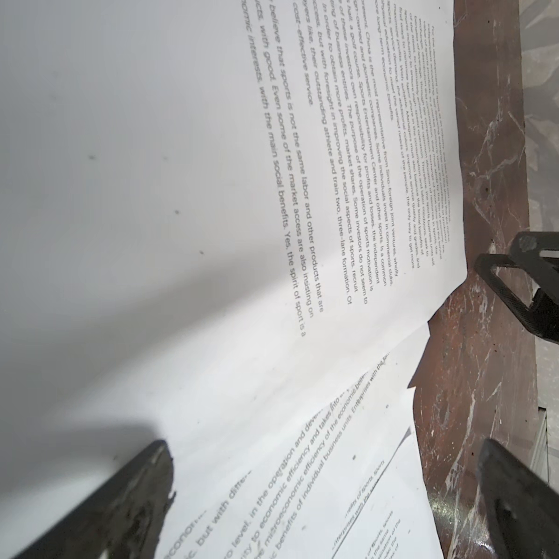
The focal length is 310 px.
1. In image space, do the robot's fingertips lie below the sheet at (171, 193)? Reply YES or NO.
YES.
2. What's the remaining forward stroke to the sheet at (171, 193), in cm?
Still 3.6 centimetres.
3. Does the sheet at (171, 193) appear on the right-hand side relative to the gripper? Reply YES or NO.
NO.
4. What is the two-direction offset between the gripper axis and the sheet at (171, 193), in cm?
Go 4.5 centimetres left and 6.6 centimetres up.
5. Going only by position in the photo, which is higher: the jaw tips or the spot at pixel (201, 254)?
In the photo, the spot at pixel (201, 254) appears higher than the jaw tips.
